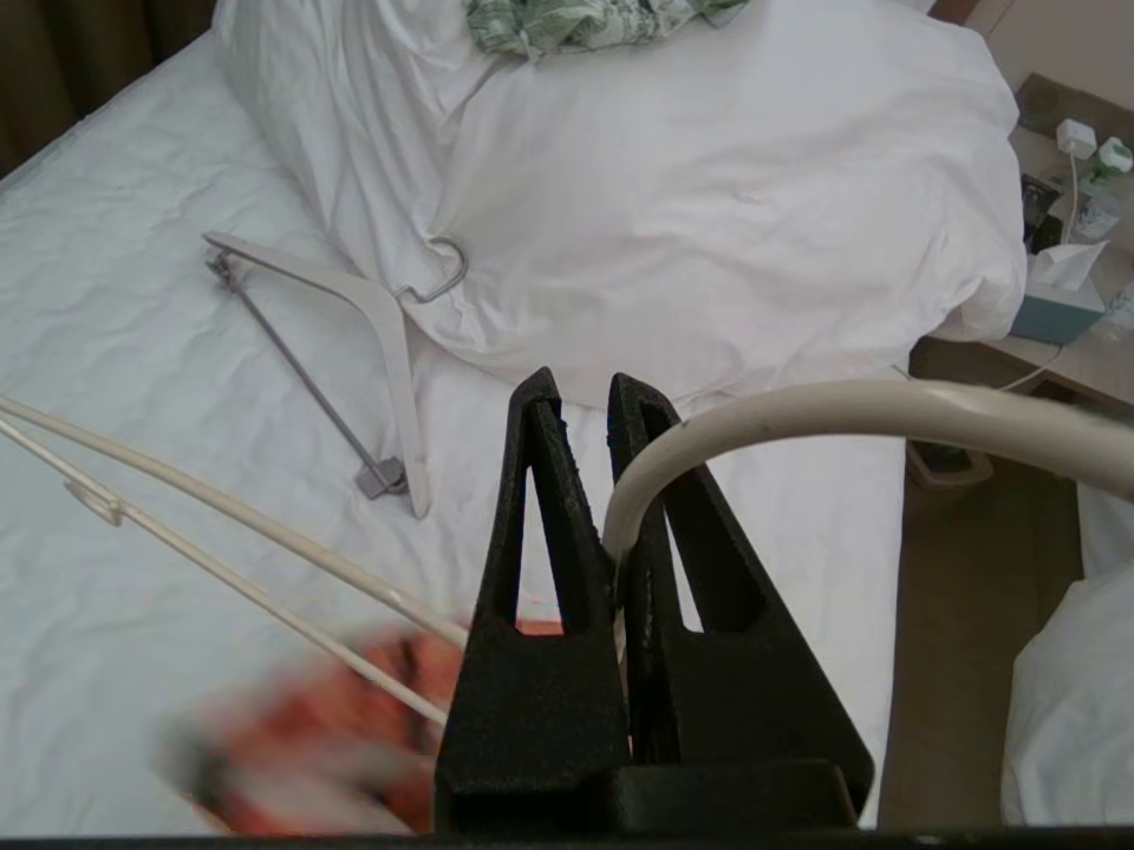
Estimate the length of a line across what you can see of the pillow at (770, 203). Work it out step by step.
Actual size ≈ 93.4 cm
Opposite edges: (313, 203), (1020, 203)
Size in pixels = 1020 − 313 = 707 px
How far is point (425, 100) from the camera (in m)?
0.82
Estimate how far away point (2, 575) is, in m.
0.67
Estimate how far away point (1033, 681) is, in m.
1.08
